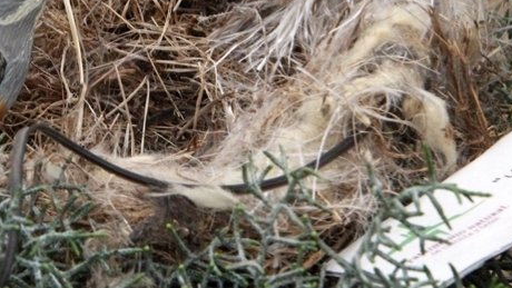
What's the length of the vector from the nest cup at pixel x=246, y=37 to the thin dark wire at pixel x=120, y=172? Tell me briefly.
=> ~9.5cm
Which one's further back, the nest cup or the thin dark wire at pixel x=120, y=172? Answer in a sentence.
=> The nest cup is farther.
